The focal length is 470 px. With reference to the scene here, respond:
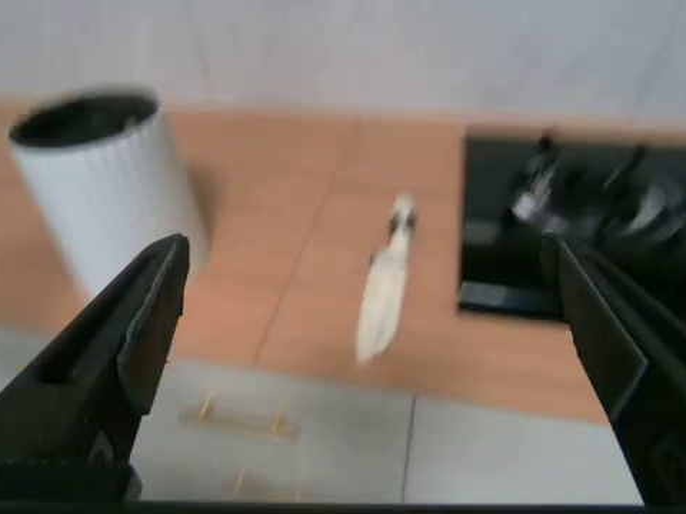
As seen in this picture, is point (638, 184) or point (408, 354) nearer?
point (408, 354)

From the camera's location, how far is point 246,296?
1.786 feet

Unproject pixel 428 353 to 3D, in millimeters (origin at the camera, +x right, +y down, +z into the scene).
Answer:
(87, 99, 479)

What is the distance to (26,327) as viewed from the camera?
51.8 cm

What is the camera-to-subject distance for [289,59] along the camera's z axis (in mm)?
889

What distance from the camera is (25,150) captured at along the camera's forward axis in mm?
398

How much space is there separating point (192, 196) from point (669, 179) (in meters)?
0.670

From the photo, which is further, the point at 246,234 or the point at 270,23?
the point at 270,23

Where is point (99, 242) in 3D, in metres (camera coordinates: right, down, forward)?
(-0.239, -0.015, 0.453)

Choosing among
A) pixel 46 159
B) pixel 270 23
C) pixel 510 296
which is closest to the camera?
pixel 46 159

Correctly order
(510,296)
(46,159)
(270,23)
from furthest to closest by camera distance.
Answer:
1. (270,23)
2. (510,296)
3. (46,159)

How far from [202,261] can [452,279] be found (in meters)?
0.304

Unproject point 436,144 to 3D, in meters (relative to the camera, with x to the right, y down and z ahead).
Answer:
(0.160, -0.192, 0.805)

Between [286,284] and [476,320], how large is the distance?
0.220m

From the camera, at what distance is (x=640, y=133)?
31.87 inches

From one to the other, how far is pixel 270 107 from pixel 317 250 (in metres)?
0.459

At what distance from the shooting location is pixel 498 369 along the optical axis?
46.4 centimetres

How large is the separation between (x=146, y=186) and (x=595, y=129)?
2.476 ft

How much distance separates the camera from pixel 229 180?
730 millimetres

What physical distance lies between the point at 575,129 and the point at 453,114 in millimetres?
214

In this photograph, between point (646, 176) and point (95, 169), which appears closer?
point (95, 169)

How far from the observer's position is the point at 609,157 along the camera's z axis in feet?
2.361

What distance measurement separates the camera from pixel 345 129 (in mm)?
855
